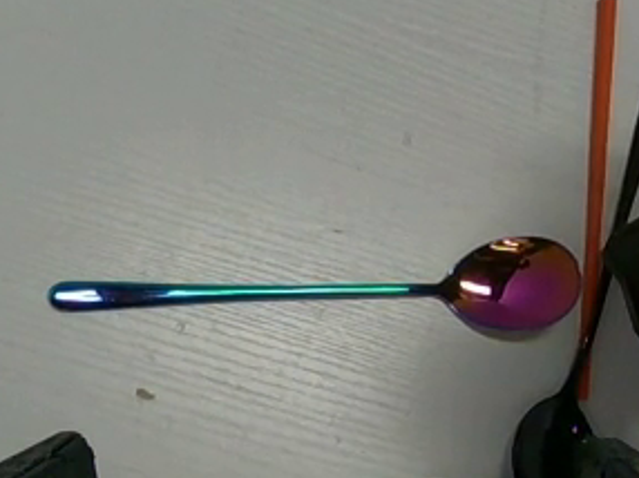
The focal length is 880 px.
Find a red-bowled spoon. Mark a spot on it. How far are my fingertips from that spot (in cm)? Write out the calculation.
Where the fingertips would meet: pixel (333, 456), depth ≈ 14.9 cm
Red-bowled spoon: pixel (519, 287), depth ≈ 35.1 cm
Ahead = object depth − fingertip depth = 35.1 − 14.9 = 20.2 cm
Right of the fingertips ≈ 6.7 cm
Down from the fingertips ≈ -4.5 cm
Distance = √(ahead² + right² + down²) = √(20.2² + 6.7² + (-4.5)²) = 21.8 cm
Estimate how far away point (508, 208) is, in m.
0.38
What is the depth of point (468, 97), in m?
0.38
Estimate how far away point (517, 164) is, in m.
0.39
